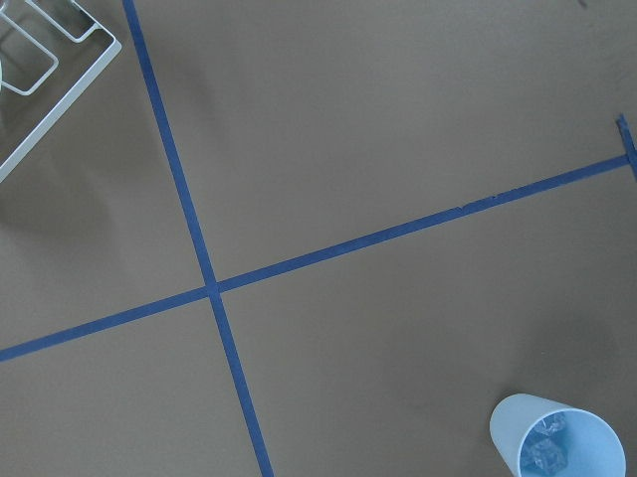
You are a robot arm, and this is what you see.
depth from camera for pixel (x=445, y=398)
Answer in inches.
16.0
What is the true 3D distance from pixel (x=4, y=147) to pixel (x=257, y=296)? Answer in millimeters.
264
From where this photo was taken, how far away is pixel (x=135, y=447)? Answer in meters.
0.403
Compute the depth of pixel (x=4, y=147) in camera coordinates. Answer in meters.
0.414
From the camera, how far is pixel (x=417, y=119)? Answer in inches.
16.6
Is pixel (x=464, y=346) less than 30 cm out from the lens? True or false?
False.
